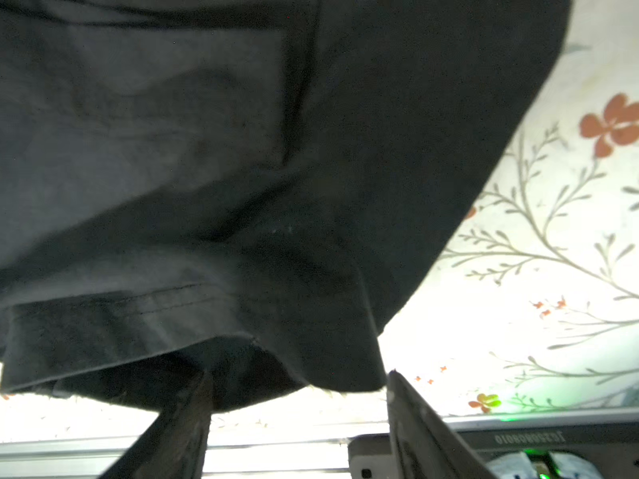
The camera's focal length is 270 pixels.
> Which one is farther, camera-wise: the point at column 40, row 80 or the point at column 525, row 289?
the point at column 525, row 289
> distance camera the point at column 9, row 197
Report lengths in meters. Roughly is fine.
0.09 m
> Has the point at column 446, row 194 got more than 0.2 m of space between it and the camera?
no
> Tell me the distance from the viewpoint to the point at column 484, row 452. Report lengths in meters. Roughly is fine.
0.16 m
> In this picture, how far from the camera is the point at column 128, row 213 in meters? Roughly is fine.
0.10 m
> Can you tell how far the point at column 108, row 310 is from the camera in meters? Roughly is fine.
0.11 m
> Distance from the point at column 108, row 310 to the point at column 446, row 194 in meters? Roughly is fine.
0.14 m
